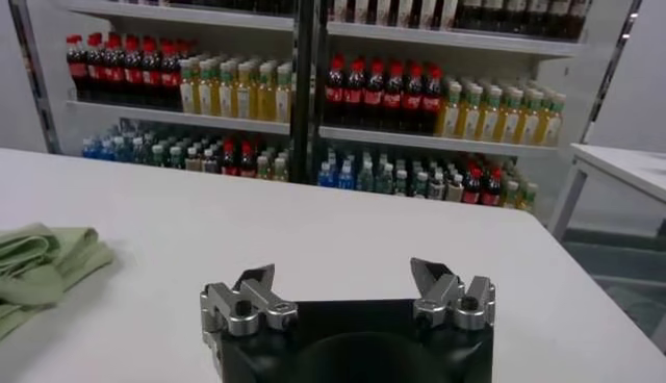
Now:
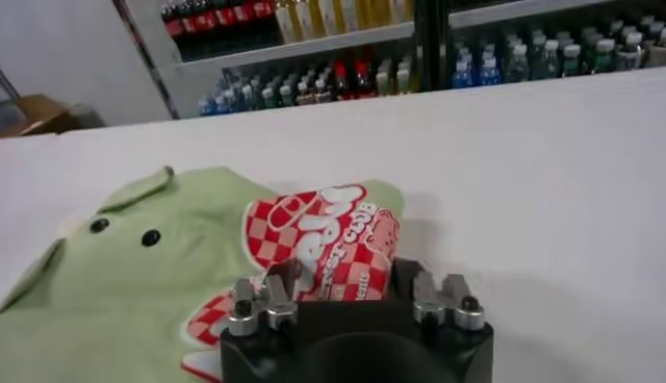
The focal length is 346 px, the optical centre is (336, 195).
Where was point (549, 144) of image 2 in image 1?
[297, 223]
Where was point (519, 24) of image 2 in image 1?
[373, 147]
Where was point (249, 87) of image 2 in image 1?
[140, 140]
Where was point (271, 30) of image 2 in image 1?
[172, 98]
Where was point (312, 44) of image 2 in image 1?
[208, 119]
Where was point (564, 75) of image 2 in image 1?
[397, 191]
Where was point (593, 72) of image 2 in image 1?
[415, 193]
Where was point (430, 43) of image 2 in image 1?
[301, 143]
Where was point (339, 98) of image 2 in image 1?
[223, 169]
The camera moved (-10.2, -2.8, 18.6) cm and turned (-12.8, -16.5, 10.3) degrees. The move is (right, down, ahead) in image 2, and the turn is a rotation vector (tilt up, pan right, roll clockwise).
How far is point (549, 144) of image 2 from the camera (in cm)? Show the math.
In image 1: (297, 223)
Lens distortion: small
Corrected for the turn = (297, 223) rotated by (12.8, 16.5, -10.3) degrees = (396, 143)
Shift in x = 396 - 549 = -153 px
Pixels from centre = 396 - 336 = 60 px
Depth = (focal length · move right - pixels from centre · move ahead) / shift = (346 · (-10.2) - 60 · 18.6) / (-153) = (-3529.2 - 1116) / (-153) = -4645.2 / (-153) = 30.4 cm
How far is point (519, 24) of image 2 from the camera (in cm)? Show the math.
In image 1: (373, 147)
Lens distortion: small
Corrected for the turn = (373, 147) rotated by (12.8, 16.5, -10.3) degrees = (467, 40)
Shift in x = 467 - 519 = -52 px
Pixels from centre = 467 - 336 = 131 px
Depth = (focal length · move right - pixels from centre · move ahead) / shift = (346 · (-10.2) - 131 · 18.6) / (-52) = (-3529.2 - 2436.6) / (-52) = -5965.8 / (-52) = 114.7 cm
